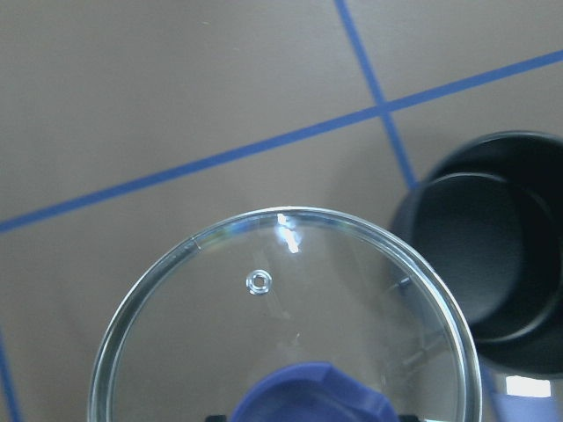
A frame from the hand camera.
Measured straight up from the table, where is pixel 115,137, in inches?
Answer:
Measured up from the table, pixel 115,137 is at 0.0 inches.
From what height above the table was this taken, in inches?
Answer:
The lens's height over the table is 14.6 inches.
